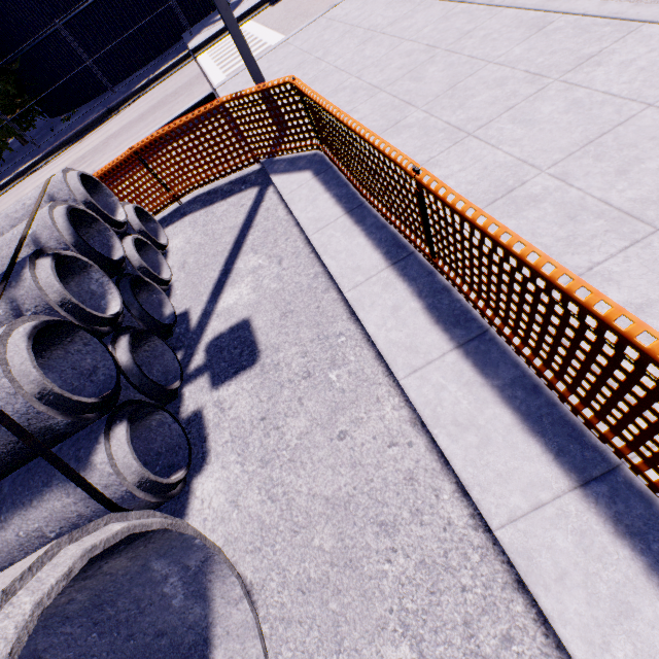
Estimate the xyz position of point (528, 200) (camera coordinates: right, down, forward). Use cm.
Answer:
(207, -134, 342)

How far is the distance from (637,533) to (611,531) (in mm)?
126

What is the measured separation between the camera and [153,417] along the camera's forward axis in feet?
11.6

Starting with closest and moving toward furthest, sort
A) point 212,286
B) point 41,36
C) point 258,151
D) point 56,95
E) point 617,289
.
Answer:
1. point 617,289
2. point 212,286
3. point 258,151
4. point 41,36
5. point 56,95

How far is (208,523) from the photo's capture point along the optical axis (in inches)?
122

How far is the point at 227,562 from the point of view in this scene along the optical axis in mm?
2531

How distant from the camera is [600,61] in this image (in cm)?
409

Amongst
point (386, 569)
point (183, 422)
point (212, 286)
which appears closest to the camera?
point (386, 569)

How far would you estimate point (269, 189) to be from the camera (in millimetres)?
5902

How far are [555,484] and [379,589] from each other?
142 cm

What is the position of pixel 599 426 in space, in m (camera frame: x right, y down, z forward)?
(1.83, 0.66, 2.23)

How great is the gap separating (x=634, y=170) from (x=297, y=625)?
489cm

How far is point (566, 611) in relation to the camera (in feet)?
6.10

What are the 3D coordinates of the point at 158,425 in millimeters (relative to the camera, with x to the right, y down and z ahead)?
(-1880, 1056, 3613)

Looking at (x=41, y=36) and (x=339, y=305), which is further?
(x=41, y=36)

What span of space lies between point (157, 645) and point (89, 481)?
4.51 feet

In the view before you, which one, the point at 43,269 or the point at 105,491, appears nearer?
the point at 105,491

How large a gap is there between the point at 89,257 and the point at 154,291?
105 cm

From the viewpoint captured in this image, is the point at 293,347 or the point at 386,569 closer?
the point at 386,569

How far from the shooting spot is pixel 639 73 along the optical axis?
3.74m

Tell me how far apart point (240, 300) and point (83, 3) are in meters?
22.1

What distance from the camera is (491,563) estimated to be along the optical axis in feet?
7.19

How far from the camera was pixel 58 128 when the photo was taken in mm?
18828
